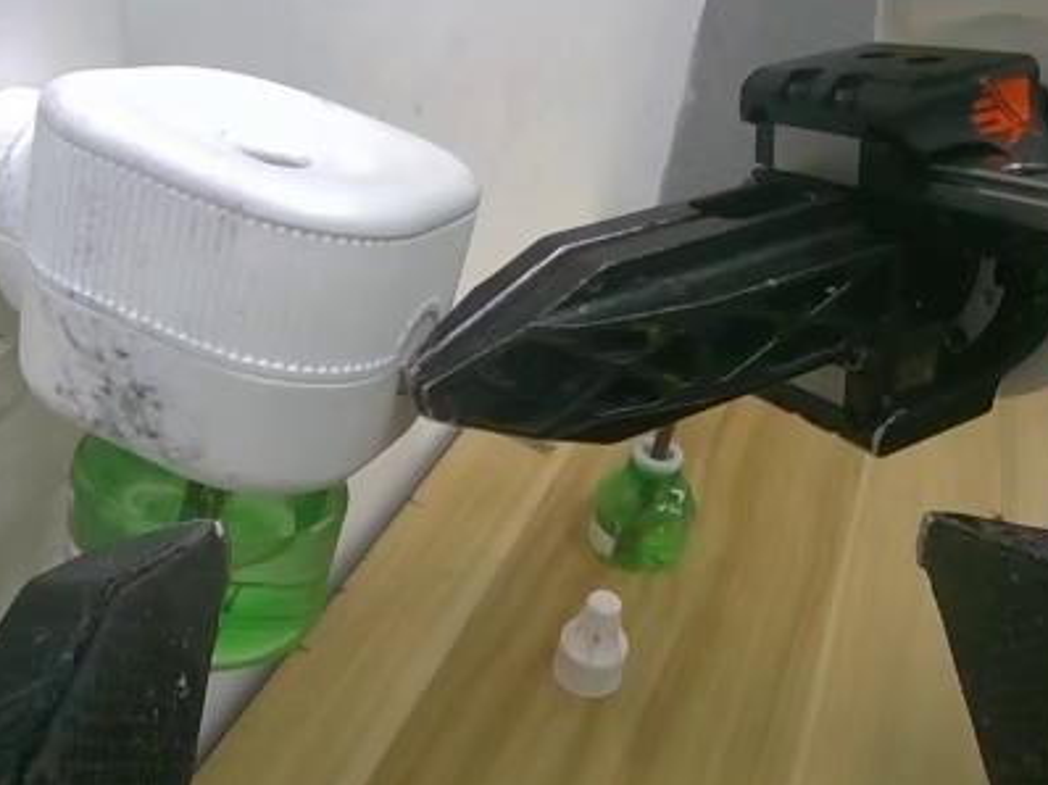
For an observer way out past the green liquid bottle located at [227, 551] and the small white cap located at [593, 641], facing the camera, which would be the foreground object, the green liquid bottle located at [227, 551] or the small white cap located at [593, 641]?
A) the small white cap
B) the green liquid bottle
=> A
If this photo were cut into a left photo and a right photo, which one, right or left, would the green liquid bottle located at [227, 551] mostly fit into?
A) left
B) right
=> A
Which direction, right or left, would you tug the green liquid bottle located at [227, 551] to get it nearer the middle of the image?
A) left
B) right
=> B
